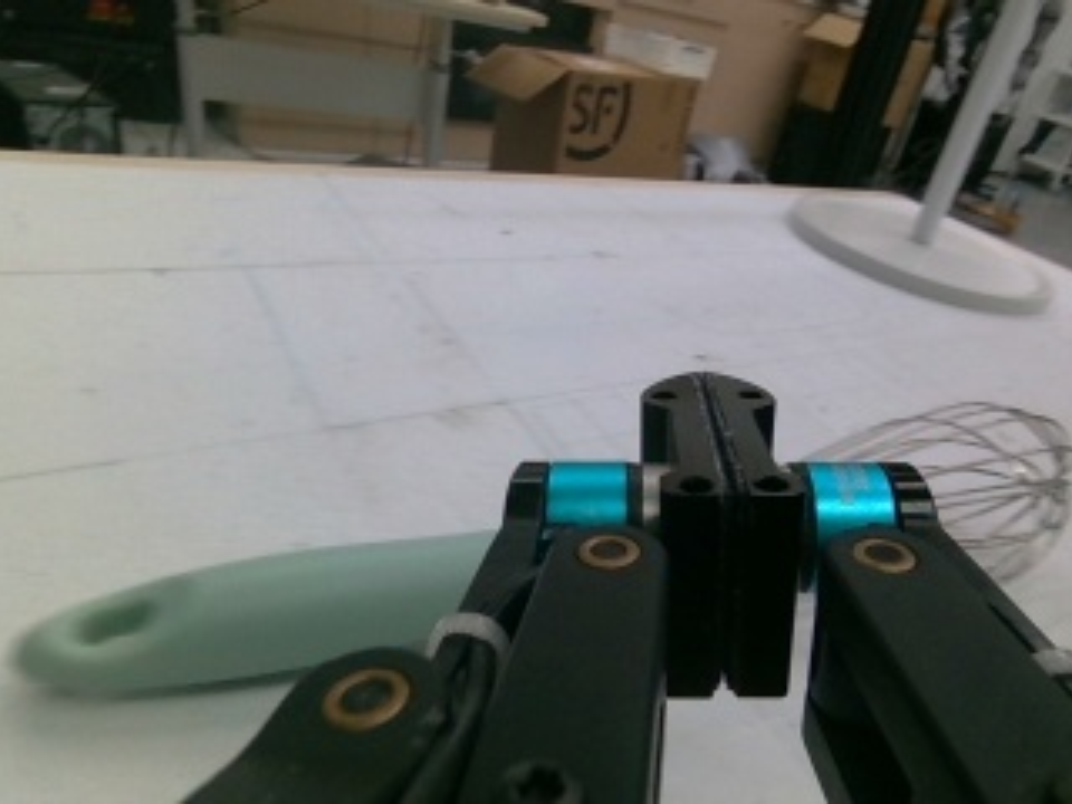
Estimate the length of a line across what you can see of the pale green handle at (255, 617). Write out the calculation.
True size ≈ 2.4 cm
Endpoints: (246, 560), (266, 676)
Apparent size = √((266 − 246)² + (676 − 560)²) = 118 px
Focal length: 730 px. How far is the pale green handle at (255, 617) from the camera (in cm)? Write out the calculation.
Depth = focal length × true size / apparent size = 730 × 2.4 / 118 = 14.8 cm
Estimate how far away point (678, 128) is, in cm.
211.1
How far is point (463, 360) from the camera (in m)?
0.286
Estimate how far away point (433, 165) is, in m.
1.973
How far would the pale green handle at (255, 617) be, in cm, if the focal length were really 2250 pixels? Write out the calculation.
Depth = focal length × true size / apparent size = 2250 × 2.4 / 118 = 45.8 cm
